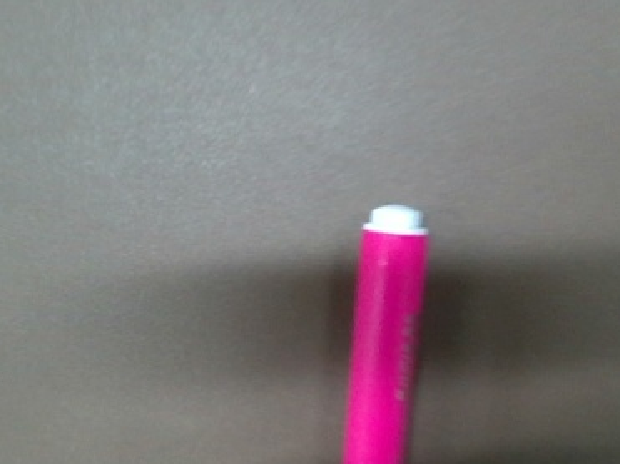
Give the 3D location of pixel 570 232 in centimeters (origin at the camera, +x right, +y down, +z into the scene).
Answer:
(6.5, 0.0, 15.6)

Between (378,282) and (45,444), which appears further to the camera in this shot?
(45,444)

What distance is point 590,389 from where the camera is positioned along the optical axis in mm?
158

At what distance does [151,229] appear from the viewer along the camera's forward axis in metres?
0.163

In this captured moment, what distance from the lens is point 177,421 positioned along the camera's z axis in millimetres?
166

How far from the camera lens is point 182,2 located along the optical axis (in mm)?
158

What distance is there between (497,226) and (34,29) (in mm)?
120

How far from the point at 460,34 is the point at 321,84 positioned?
35 mm

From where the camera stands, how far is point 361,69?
0.156 metres

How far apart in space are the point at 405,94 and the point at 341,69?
0.016 m

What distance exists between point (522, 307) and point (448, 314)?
0.061 feet

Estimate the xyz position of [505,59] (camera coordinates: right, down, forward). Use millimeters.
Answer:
(47, -41, 154)

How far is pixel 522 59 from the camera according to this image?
154mm

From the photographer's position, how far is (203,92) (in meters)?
0.159

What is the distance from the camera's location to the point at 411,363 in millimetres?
151

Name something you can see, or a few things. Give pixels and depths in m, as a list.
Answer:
- pink marker [380, 431]: 0.149 m
